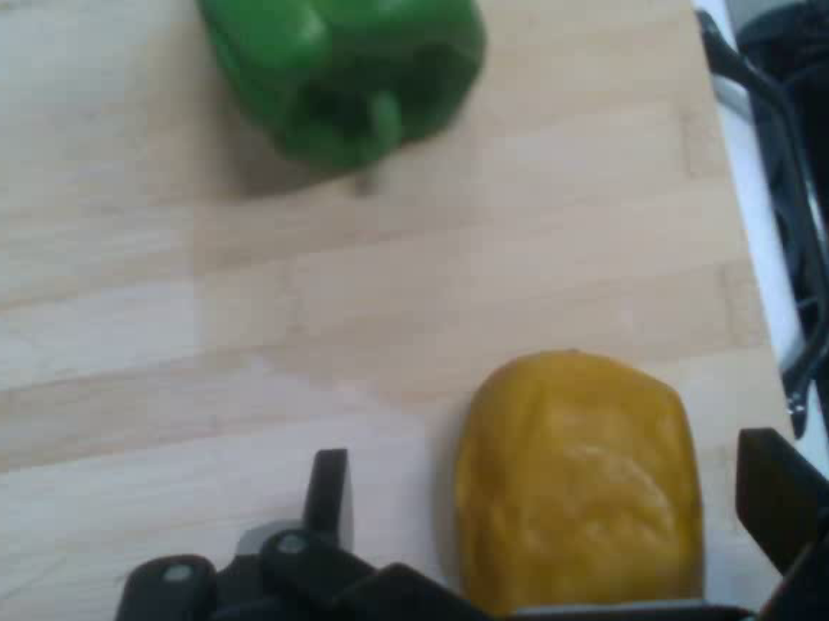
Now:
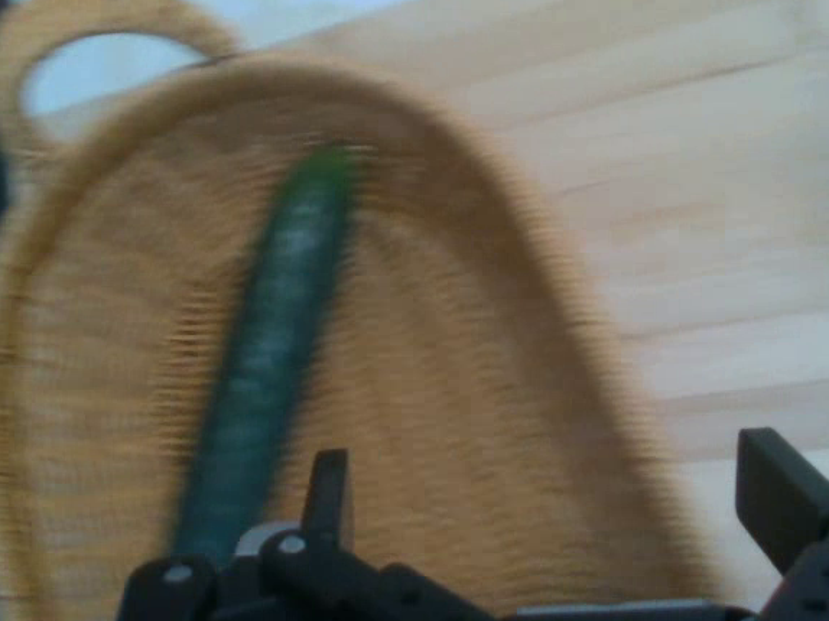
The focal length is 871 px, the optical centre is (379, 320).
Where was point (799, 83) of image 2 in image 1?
[25, 40]
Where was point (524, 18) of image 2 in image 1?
out of view
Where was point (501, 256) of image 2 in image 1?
out of view
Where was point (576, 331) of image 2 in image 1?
out of view
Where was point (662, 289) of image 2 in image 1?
out of view
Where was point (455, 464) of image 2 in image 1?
out of view
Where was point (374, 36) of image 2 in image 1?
out of view
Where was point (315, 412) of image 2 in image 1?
out of view
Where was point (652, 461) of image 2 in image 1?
out of view
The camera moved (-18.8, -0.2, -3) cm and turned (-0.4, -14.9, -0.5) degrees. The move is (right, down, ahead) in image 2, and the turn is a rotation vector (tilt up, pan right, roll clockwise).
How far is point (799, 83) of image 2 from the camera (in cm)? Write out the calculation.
Match in image 1: (25, 40)
Lens distortion: small
With the camera's turn undone = (25, 40) rotated by (0.4, 14.9, 0.5) degrees = (270, 50)
Disparity in x = 270 - 799 = -529 px
Pixels from centre = 270 - 379 = -109 px
Depth = (focal length * move right - pixels from centre * move ahead) / disparity = (871 * (-18.8) - (-109) * (-3)) / (-529) = (-16374.8 - 327) / (-529) = -16701.8 / (-529) = 31.6 cm
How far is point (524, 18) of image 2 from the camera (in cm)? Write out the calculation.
Match in image 1: out of view, so can't triangulate
Depth by eye ~ 36.1 cm
